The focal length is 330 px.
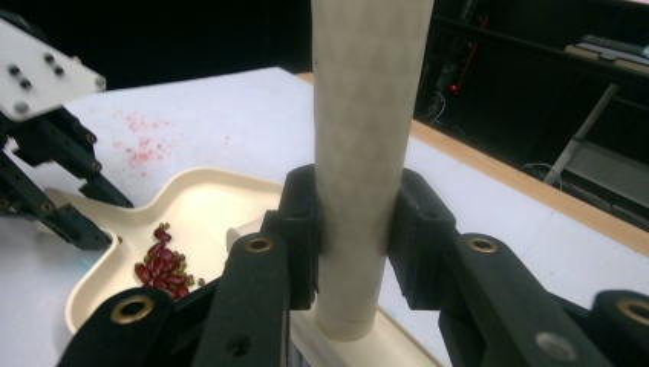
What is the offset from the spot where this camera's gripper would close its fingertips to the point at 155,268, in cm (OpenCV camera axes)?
(-12.9, 5.4, 12.5)

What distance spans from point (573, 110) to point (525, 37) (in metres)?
0.459

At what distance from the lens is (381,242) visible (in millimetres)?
91

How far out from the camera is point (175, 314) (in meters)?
0.061

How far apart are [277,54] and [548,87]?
117.4cm

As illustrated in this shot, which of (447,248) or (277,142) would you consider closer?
(447,248)

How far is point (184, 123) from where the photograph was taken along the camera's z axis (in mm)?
420

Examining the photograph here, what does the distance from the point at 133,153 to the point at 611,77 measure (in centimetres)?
108.8

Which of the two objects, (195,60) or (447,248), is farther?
(195,60)

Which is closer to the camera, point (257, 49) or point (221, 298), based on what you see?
point (221, 298)

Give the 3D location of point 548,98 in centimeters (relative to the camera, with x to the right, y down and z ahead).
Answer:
(97.7, -36.8, 143.5)

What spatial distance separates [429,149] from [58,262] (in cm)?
41.9

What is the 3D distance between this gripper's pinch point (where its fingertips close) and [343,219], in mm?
29

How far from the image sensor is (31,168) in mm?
309

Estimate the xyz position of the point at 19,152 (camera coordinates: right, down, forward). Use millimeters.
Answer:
(-221, -23, 239)

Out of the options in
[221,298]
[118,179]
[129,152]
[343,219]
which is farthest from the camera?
[129,152]

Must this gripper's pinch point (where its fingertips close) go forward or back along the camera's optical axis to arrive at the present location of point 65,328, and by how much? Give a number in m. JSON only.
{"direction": "forward", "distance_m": 0.088}

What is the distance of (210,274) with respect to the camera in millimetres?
246

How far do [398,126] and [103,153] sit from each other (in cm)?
36.9

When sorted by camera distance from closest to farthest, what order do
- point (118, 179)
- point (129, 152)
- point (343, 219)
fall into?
point (343, 219) < point (118, 179) < point (129, 152)

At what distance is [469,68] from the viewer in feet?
5.759

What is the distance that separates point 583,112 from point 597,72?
22.59 inches

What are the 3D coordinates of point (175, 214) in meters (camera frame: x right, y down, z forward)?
(-0.129, 0.028, 0.289)

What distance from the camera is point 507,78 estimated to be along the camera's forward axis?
5.201ft

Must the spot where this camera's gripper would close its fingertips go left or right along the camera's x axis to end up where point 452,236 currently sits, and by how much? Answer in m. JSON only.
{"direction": "right", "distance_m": 0.020}

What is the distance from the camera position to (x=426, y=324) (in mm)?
238

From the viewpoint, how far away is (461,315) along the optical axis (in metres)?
0.070
